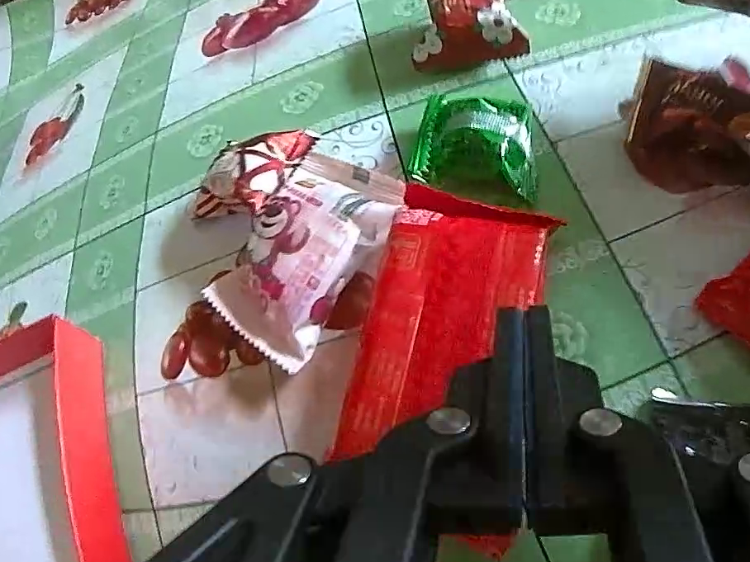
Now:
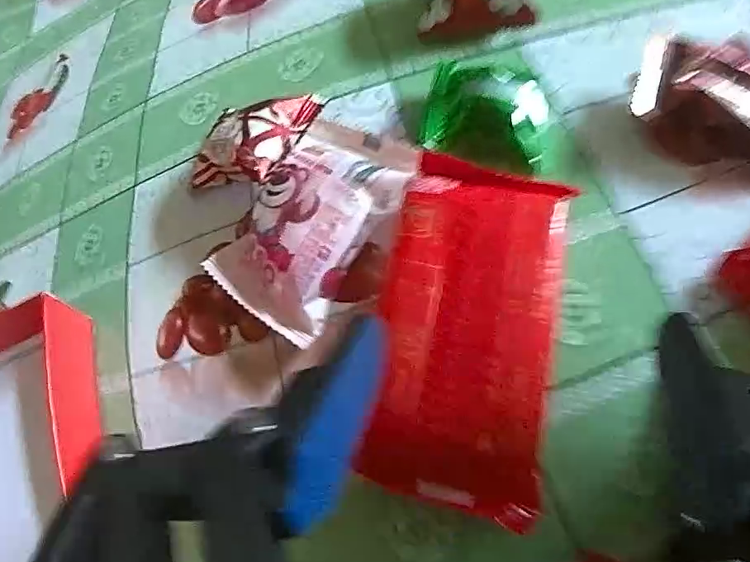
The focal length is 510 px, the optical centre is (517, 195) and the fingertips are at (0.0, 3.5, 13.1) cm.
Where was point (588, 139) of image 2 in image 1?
[579, 167]
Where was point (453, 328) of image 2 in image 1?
[433, 357]
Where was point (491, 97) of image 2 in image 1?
[479, 128]
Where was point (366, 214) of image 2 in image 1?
[354, 245]
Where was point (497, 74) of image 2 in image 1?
[487, 105]
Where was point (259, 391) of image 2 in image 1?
[255, 412]
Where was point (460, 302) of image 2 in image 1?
[441, 332]
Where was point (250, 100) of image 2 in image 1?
[251, 133]
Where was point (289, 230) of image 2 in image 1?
[281, 261]
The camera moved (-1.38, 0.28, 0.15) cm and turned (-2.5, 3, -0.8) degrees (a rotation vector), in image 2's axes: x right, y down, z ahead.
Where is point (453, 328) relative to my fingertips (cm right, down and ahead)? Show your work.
In image 1: (433, 357)
Lens distortion: small
Corrected for the turn = (433, 357) rotated by (2.5, -3, 0.8) degrees = (404, 333)
Parallax in x = 404 − 453 = -49 px
Pixels from centre = 404 − 517 = -113 px
Depth = (focal length × move right − pixels from centre × move ahead) / parallax = (510 × (-1.38) − (-113) × 0.15) / (-49) = (-703.8 − (-16.95)) / (-49) = -686.85 / (-49) = 14.0 cm
Right of the camera ≈ -1.8 cm
Down from the camera ≈ 3.8 cm
Offset = (right, down, depth) − fingertips = (-1.8, 3.8, 14.0) − (0.0, 3.5, 13.1) = (-1.8, 0.3, 0.9) cm
Between the fingers? maybe
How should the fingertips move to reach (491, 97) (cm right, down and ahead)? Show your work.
In image 1: (479, 128)
Lens distortion: small
Corrected for the turn = (479, 128) rotated by (2.5, -3, 0.8) degrees = (453, 104)
Parallax in x = 453 − 491 = -38 px
Pixels from centre = 453 − 517 = -64 px
Depth = (focal length × move right − pixels from centre × move ahead) / parallax = (510 × (-1.38) − (-64) × 0.15) / (-38) = (-703.8 − (-9.6)) / (-38) = -694.2 / (-38) = 18.3 cm
Right of the camera = (x − centre x) × depth / focal length = (491 − 517) × 18.3 / 510 = -0.9 cm
Down from the camera = (y − centre y) × depth / focal length = (97 − 195) × 18.3 / 510 = -3.5 cm
Offset = (right, down, depth) − fingertips = (-0.9, -3.5, 18.3) − (0.0, 3.5, 13.1) = (-0.9, -7.0, 5.2) cm
Between the fingers? no
